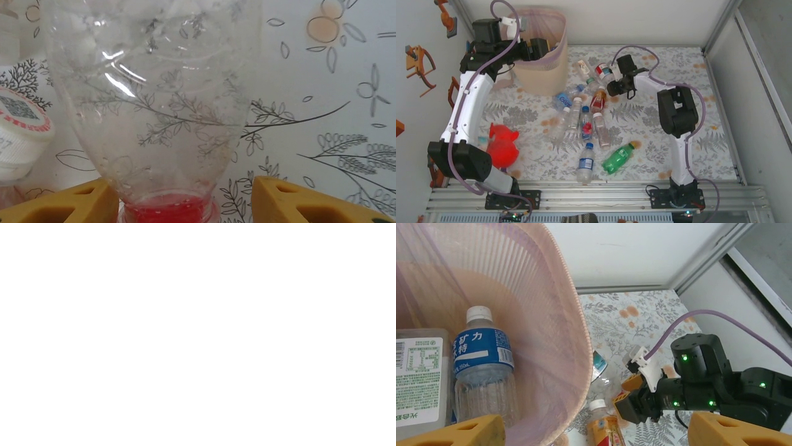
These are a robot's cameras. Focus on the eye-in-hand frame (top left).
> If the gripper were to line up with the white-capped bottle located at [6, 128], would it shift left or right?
left
